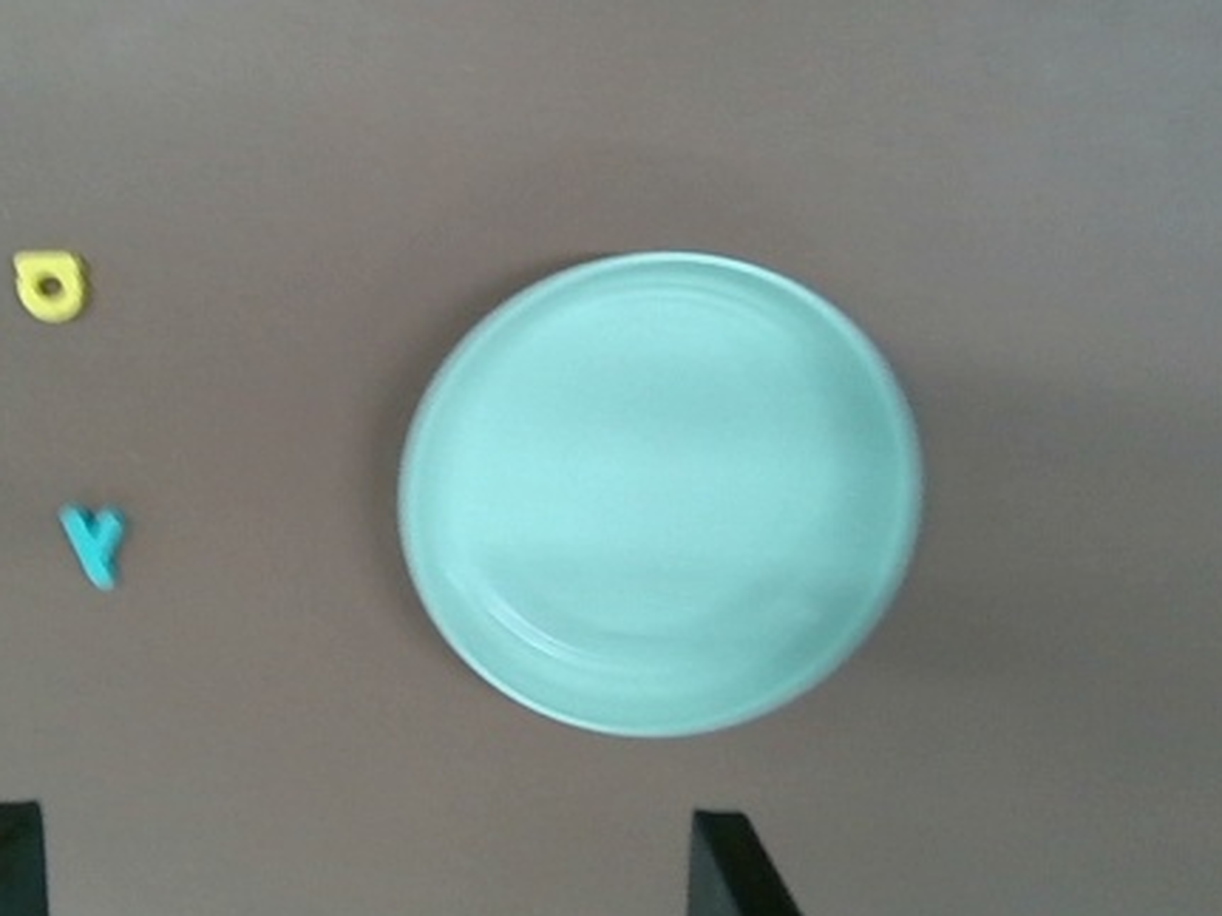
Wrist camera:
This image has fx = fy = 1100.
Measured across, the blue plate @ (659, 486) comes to 20.1cm.
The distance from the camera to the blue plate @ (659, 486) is 44.6cm.
